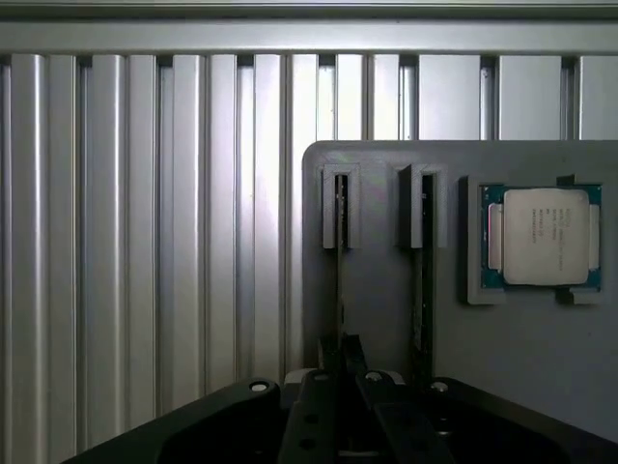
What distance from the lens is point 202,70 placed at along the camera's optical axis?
0.19 m

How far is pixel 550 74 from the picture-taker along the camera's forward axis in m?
0.18

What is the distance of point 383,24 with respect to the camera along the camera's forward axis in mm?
186

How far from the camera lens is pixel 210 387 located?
0.19m

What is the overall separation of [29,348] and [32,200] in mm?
75

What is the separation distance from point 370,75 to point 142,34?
115 mm

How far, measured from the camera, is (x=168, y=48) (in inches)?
7.35

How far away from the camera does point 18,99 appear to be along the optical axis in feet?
0.62

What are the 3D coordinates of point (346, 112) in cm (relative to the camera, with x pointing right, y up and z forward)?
(1.9, 6.1, 18.6)

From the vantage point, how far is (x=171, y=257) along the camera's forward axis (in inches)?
7.44

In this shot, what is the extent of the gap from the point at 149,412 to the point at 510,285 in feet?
0.61

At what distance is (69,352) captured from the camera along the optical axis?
0.19 metres

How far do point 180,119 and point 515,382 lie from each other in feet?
0.68

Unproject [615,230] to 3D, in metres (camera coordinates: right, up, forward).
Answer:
(0.142, 0.003, 0.174)

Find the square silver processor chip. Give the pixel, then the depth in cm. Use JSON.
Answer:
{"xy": [545, 236], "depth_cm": 16.5}
